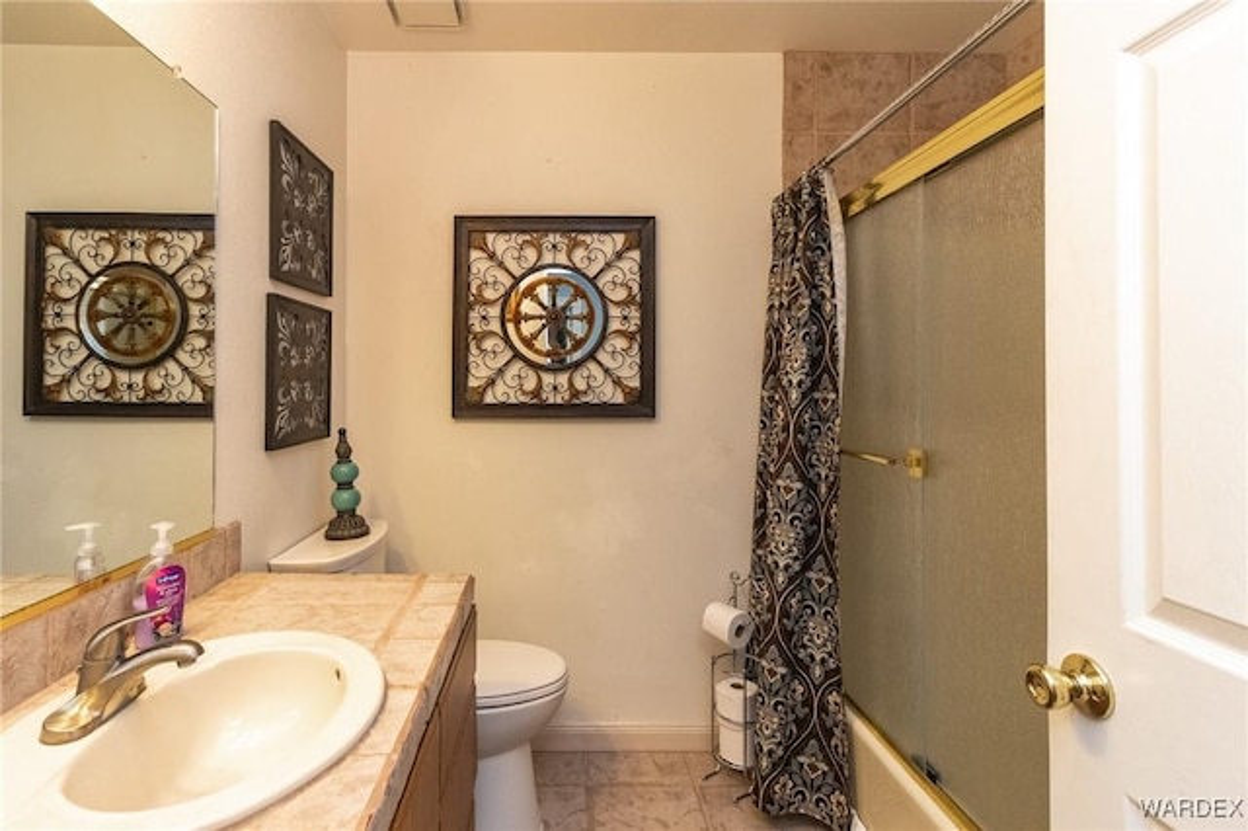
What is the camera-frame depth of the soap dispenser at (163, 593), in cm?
91.9
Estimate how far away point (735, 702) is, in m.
1.78
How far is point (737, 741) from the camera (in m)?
1.78
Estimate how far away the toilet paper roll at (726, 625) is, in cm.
178.1
